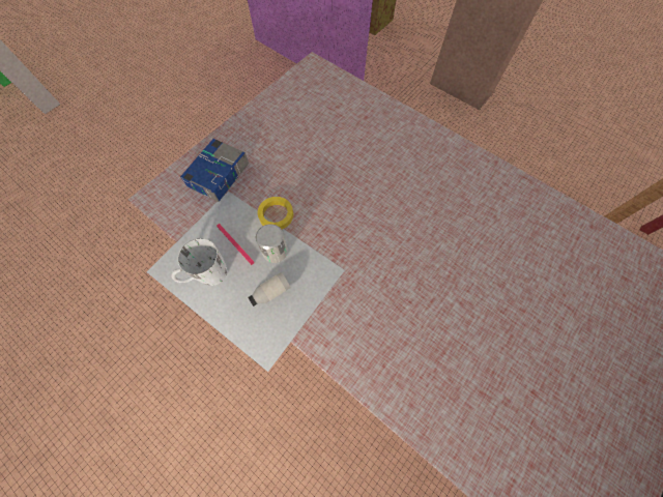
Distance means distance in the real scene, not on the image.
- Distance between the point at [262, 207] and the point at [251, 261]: 17.7 cm
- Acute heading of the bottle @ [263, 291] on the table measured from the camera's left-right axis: 34 deg
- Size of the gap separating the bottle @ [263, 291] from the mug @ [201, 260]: 9.6 cm
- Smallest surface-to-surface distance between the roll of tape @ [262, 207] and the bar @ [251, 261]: 9.4 cm
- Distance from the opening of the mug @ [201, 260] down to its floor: 11.7 cm
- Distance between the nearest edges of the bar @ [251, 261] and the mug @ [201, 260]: 5.1 cm
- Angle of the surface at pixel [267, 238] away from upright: 90 deg
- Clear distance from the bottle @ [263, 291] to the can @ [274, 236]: 4.2 cm
